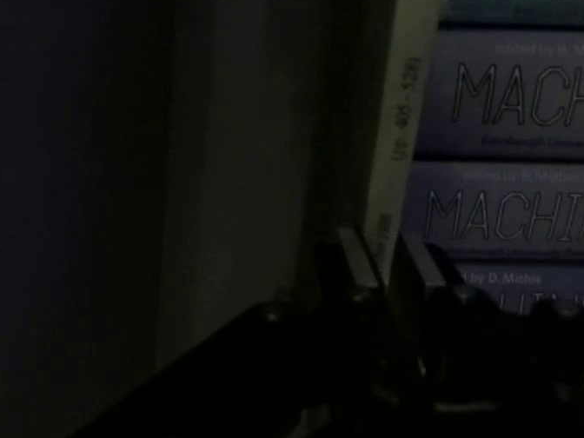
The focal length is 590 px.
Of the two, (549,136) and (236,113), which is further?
(236,113)

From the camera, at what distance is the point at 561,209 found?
214 millimetres

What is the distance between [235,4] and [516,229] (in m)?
0.21

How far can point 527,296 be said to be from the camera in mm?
229

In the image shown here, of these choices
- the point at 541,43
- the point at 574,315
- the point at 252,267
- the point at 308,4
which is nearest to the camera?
the point at 574,315

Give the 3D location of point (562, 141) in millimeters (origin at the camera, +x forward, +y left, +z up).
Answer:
(201, -90, 26)

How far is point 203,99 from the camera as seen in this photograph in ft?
1.17

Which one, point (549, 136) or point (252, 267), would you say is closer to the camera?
point (549, 136)

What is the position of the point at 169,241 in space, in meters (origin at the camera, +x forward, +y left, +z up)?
(0.392, 0.081, -0.015)

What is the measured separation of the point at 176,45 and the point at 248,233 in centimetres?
12.7

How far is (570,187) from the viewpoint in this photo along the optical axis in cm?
21.0

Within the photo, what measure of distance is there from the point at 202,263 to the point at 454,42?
0.25 metres

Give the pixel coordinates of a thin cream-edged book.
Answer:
(400,109)

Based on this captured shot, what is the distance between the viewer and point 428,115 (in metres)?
0.20

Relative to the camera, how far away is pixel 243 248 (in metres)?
0.39

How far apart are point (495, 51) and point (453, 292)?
94mm

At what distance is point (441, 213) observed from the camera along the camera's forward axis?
0.701 ft

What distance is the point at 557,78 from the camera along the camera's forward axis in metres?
0.19
